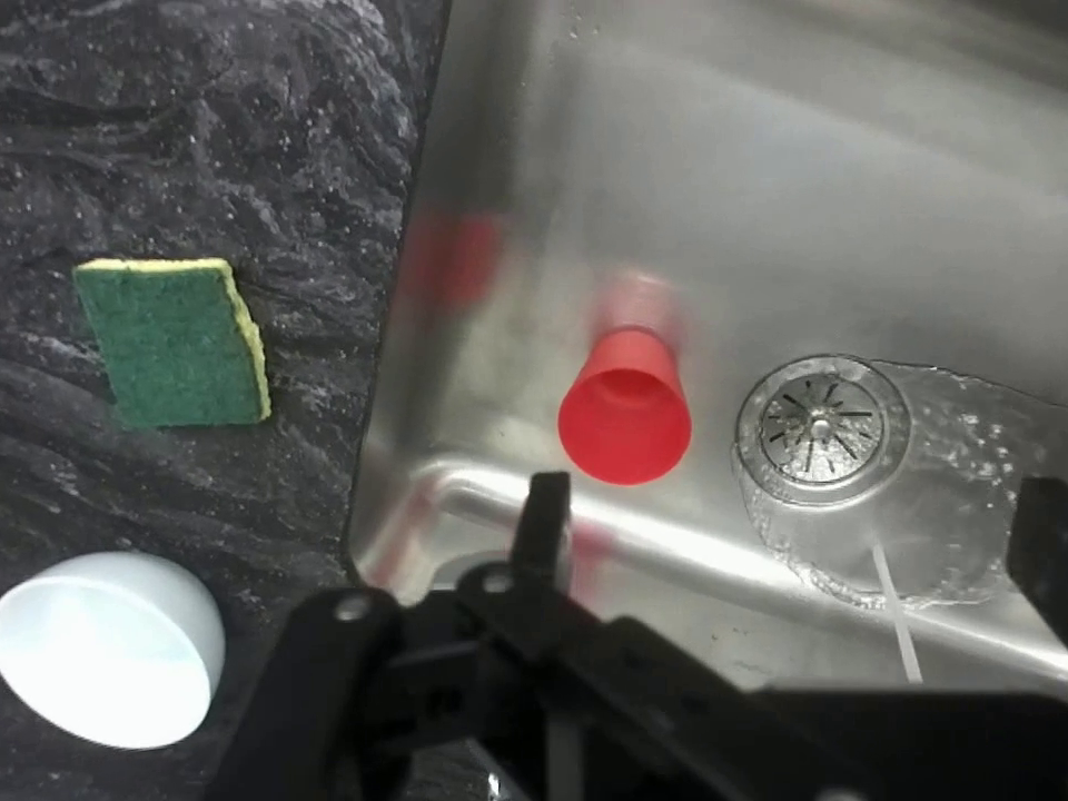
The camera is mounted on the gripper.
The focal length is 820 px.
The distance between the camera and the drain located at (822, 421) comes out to 22.4 inches.
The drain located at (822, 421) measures 4.5 inches across.
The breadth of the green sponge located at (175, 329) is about 2.9 inches.
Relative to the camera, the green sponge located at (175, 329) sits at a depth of 14.8 inches.
